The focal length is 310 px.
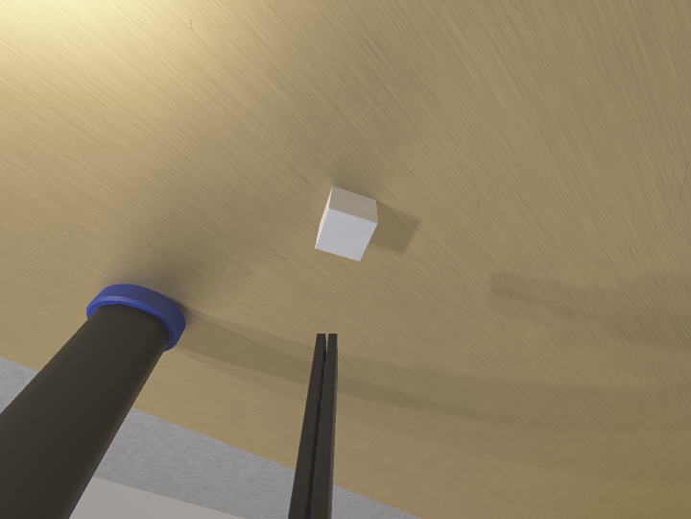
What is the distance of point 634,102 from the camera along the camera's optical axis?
192mm

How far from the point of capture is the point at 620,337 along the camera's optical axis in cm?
32.6

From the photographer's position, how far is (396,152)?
216 millimetres

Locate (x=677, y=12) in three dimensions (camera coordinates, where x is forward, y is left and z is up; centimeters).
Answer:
(16.5, -17.7, 13.2)

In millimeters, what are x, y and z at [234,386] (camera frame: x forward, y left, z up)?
(418, 150, -172)

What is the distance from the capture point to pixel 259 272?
290 mm

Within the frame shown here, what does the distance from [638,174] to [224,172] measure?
0.30 metres

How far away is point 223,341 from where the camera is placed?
35.8cm

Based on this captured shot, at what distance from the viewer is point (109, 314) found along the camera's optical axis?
28.3 cm

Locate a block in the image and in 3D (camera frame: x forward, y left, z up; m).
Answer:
[346,224], at (0.213, -0.001, 0.024)

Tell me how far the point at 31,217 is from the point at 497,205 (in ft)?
1.26

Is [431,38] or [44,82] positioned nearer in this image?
[431,38]

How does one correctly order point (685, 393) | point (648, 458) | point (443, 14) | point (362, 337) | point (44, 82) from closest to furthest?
point (443, 14) → point (44, 82) → point (362, 337) → point (685, 393) → point (648, 458)

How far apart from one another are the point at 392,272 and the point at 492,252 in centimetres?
8.8

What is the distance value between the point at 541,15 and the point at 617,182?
0.13 m

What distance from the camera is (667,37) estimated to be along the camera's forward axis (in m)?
0.17

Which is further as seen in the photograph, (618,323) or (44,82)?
(618,323)

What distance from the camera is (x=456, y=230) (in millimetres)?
253
